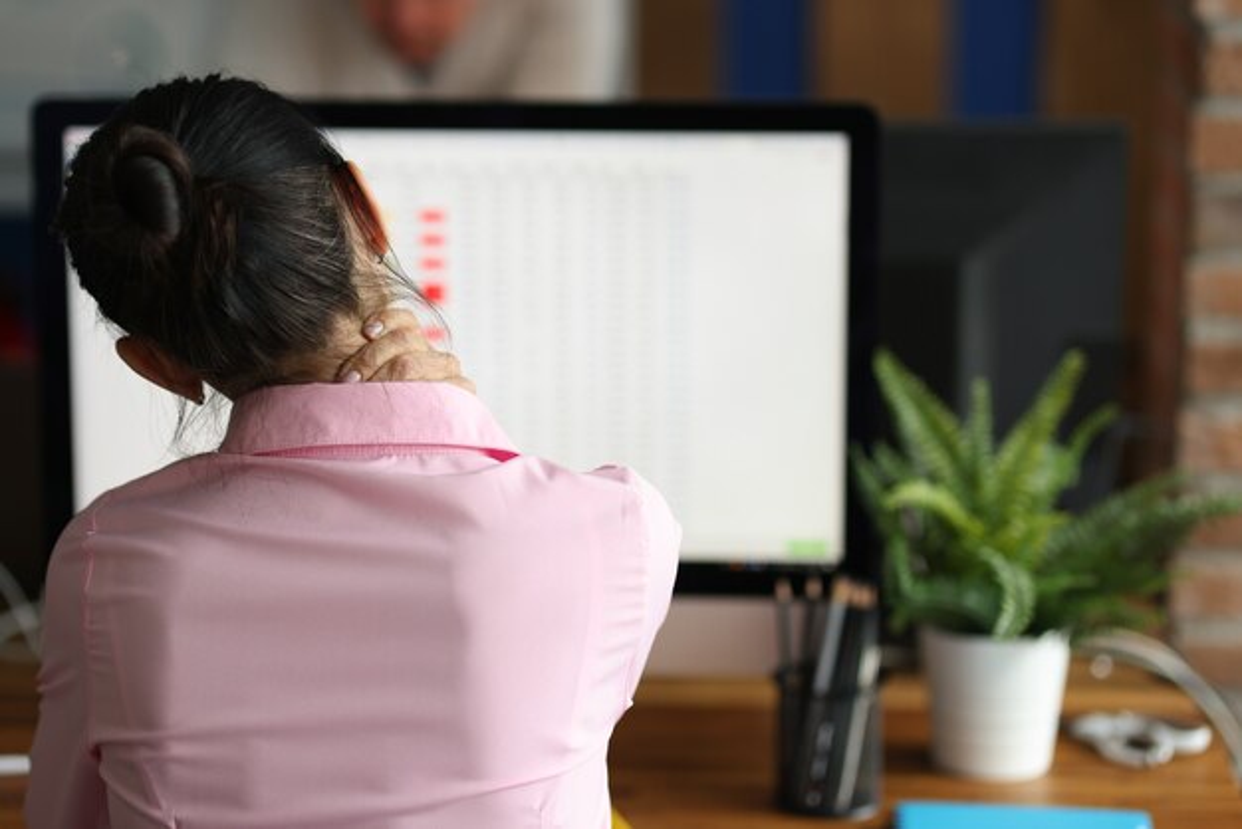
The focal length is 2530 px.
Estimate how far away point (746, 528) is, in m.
1.860
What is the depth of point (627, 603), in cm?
144.2
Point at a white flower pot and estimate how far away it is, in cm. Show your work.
Position in the image: (994, 703)
Endpoints: (975, 635), (1016, 778)
Apparent span = sqrt((1016 - 975)^2 + (778 - 635)^2) = 149 px
True span ≈ 10.4 cm
Depth = focal length * true span / apparent span = 2530 * 10.4 / 149 = 176.6 cm
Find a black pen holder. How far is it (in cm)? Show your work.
Position in the image: (828, 750)
Endpoints: (800, 671), (842, 816)
Apparent span = sqrt((842 - 800)^2 + (816 - 671)^2) = 151 px
True span ≈ 10.2 cm
Depth = focal length * true span / apparent span = 2530 * 10.2 / 151 = 170.9 cm
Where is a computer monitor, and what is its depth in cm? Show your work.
Position in the image: (584, 304)
Endpoints: (42, 280), (869, 316)
Apparent span = sqrt((869 - 42)^2 + (316 - 280)^2) = 828 px
True span ≈ 60.6 cm
Depth = focal length * true span / apparent span = 2530 * 60.6 / 828 = 185.2 cm
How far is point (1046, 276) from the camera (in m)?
2.073
